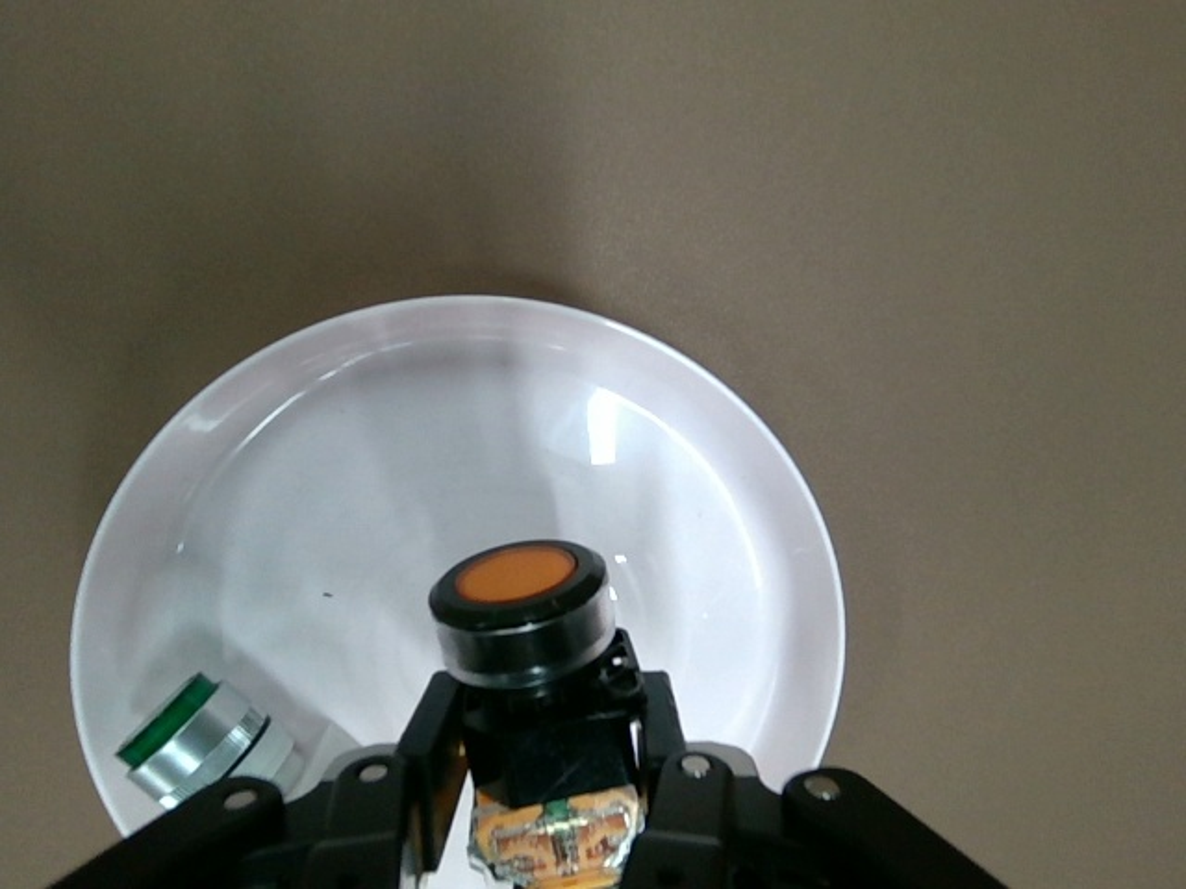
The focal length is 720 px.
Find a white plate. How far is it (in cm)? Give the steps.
Position in the image: (410, 436)
Edge pixels: (83, 579), (824, 525)
Size in the image = √((824 - 83)² + (579 - 525)²) = 743 px
Actual size ≈ 17.1 cm
Distance from the camera = focal length · actual size / size in the image = 720 · 17.1 / 743 = 16.6 cm
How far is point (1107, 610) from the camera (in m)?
0.214
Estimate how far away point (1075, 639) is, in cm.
21.5
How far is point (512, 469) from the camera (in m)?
0.179
